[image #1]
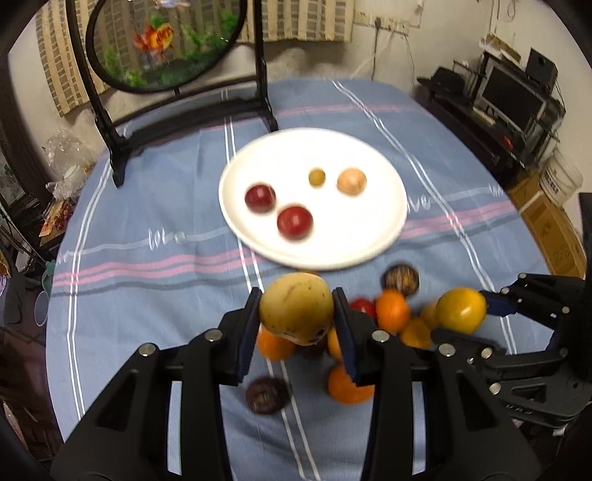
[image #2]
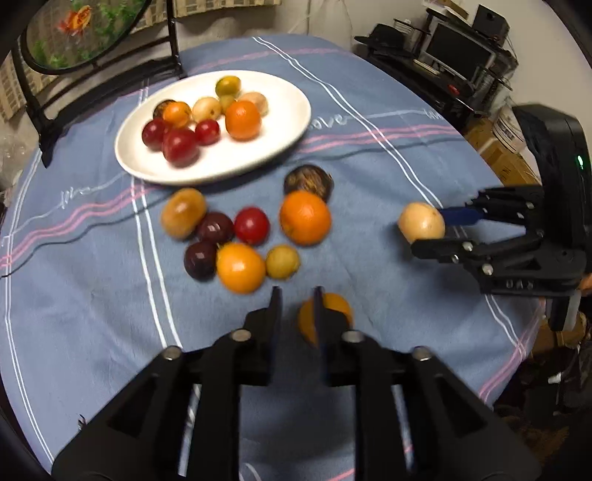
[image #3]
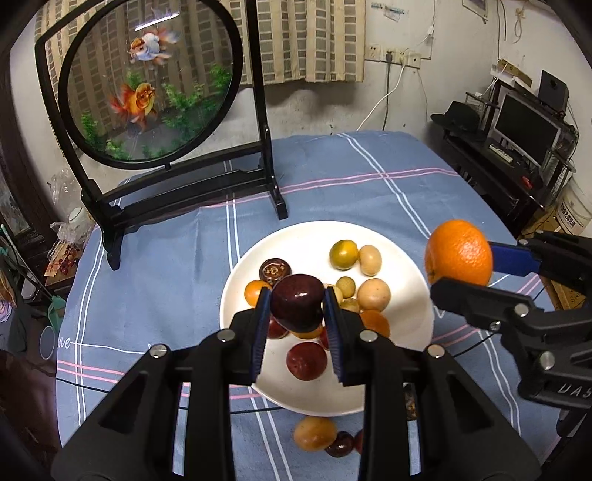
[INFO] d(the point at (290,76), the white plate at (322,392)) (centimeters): 96.5
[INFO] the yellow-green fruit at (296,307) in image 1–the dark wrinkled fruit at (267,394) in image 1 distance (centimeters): 13.7
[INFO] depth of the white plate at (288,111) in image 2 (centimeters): 27.1
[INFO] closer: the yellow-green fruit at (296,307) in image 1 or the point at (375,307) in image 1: yellow-green fruit at (296,307) in image 1
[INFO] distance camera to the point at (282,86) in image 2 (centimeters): 28.3
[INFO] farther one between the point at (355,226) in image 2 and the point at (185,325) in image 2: point at (355,226) in image 2
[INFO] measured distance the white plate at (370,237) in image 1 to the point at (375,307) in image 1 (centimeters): 9.3
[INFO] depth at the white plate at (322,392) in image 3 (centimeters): 19.7
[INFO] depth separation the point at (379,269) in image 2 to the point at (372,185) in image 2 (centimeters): 4.4
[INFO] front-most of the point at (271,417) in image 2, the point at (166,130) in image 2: point at (271,417) in image 2
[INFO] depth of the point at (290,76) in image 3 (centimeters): 74.2
